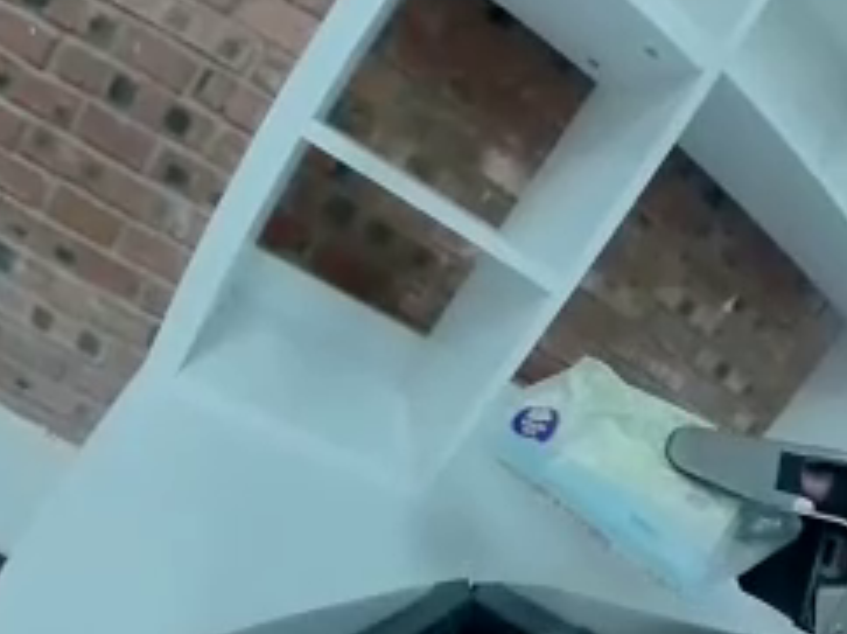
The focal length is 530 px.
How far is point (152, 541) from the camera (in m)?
0.29
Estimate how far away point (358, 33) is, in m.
0.36
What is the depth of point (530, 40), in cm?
68.1
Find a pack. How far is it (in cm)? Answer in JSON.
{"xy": [610, 471], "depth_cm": 26.3}
